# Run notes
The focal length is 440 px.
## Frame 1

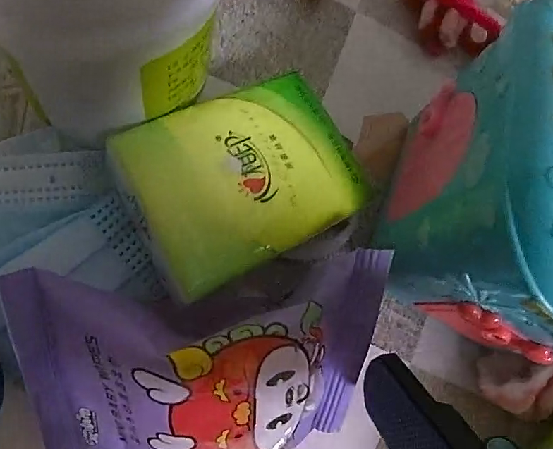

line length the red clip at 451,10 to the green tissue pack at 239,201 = 13 cm
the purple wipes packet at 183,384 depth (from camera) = 8 cm
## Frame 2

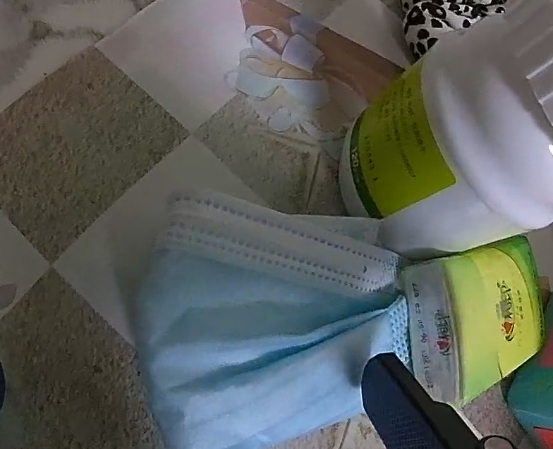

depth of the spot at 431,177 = 11 cm
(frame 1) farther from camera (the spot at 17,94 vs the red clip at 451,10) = the red clip at 451,10
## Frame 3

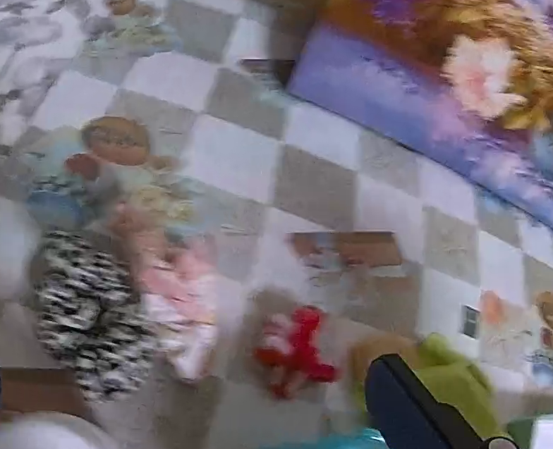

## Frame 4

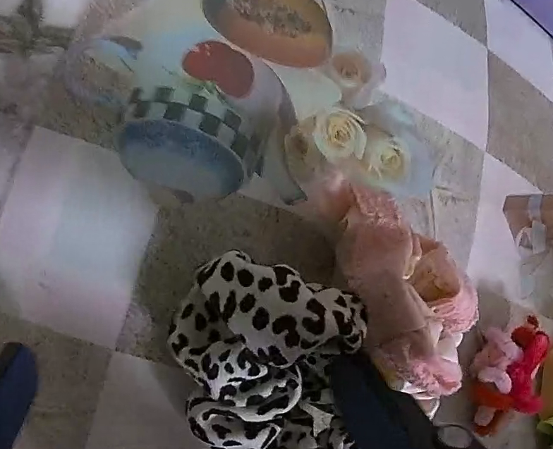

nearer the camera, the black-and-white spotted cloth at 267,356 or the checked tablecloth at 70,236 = the black-and-white spotted cloth
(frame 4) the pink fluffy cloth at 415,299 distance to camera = 11 cm
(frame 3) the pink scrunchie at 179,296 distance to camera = 20 cm
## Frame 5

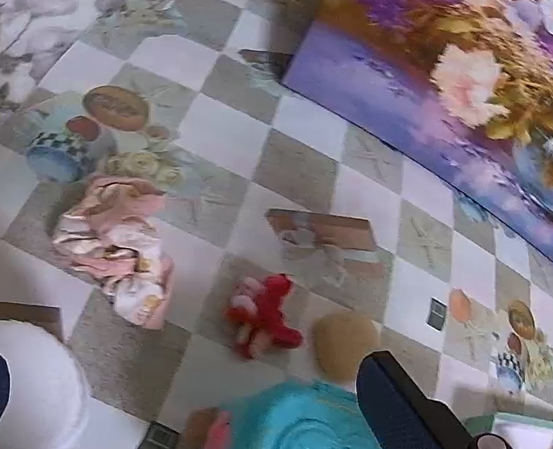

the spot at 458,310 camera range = 36 cm
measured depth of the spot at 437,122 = 38 cm
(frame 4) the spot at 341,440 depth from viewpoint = 11 cm
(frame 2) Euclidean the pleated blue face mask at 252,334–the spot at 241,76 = 9 cm
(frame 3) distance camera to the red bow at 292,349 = 24 cm
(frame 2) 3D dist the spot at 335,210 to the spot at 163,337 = 8 cm
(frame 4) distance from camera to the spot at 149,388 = 13 cm
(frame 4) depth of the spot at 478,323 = 18 cm
